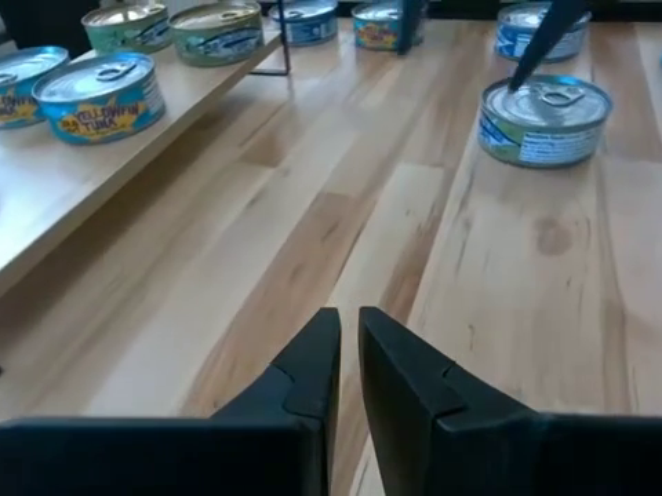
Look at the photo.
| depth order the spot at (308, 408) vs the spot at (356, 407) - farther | the spot at (356, 407) |
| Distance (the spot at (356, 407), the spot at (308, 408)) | 14.6cm |
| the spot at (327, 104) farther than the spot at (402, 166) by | 8.9cm |
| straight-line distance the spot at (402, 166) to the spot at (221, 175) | 13.8cm |
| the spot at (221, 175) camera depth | 34.5cm |
